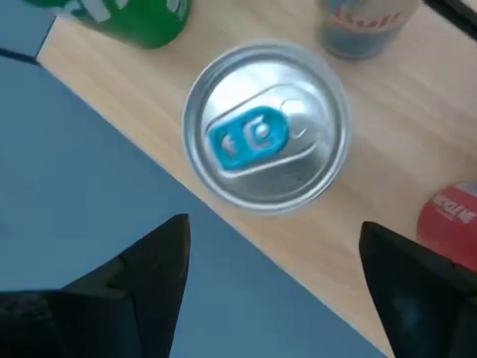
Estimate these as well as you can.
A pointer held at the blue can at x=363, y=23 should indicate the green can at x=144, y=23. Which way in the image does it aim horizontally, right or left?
left
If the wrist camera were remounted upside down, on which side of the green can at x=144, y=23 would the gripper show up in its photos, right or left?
left
